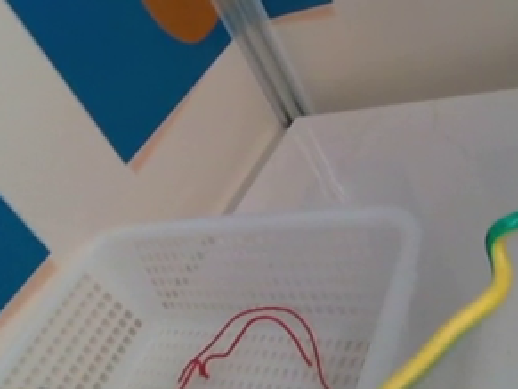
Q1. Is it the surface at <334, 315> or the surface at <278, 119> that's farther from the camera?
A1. the surface at <278, 119>

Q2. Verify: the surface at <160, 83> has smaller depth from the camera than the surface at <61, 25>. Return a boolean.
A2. false

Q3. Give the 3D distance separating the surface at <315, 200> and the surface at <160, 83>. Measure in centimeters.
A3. 22 centimeters

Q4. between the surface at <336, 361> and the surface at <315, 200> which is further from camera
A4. the surface at <315, 200>

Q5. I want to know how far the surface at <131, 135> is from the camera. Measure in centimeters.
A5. 66 centimeters

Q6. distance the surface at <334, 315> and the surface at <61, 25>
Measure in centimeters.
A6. 38 centimeters

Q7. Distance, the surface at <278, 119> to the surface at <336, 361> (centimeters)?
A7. 46 centimeters

